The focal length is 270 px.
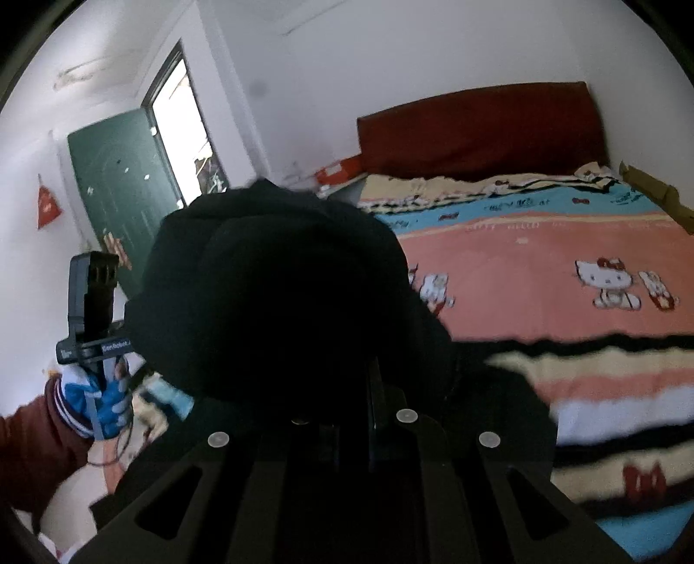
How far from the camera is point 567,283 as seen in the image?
0.411 m

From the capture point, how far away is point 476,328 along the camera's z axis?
1.379 ft

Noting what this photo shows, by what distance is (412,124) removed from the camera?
1.243m

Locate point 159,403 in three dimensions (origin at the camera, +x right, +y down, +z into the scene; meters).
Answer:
(-0.433, 0.241, 0.447)

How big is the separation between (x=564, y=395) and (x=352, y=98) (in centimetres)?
181.8

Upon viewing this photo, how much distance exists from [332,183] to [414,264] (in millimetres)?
1023

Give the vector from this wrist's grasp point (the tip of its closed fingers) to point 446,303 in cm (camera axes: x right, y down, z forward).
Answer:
(18.4, -2.2, 38.2)

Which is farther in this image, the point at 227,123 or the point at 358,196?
the point at 358,196

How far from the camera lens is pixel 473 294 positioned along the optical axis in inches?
19.73

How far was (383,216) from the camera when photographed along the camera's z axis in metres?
1.187

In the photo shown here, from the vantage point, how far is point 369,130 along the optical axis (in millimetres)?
1391

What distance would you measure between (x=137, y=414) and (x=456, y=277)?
0.802 meters

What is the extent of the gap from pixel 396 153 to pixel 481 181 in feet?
1.686

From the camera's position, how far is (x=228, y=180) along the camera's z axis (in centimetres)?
131.7

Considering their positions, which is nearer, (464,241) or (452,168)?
(464,241)

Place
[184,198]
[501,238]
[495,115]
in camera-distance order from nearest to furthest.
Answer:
[501,238], [495,115], [184,198]

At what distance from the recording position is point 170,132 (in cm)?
153.5

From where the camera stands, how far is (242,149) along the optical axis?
1.159 metres

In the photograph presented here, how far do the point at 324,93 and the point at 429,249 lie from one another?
4.816ft

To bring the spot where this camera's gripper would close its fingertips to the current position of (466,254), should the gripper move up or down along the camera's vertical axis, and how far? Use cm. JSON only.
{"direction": "up", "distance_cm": 14.5}

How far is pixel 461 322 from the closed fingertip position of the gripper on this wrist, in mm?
374

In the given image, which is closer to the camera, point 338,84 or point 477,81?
point 477,81

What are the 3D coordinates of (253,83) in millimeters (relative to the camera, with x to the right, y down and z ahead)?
(-564, -1201, 1081)

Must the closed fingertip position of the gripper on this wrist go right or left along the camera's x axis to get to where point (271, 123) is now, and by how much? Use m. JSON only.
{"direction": "left", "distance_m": 0.465}

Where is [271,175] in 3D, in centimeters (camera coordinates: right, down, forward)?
(-43.7, -64.6, 129.1)

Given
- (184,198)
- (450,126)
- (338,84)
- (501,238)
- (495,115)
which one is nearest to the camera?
(501,238)

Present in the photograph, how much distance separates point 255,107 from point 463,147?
1.145m
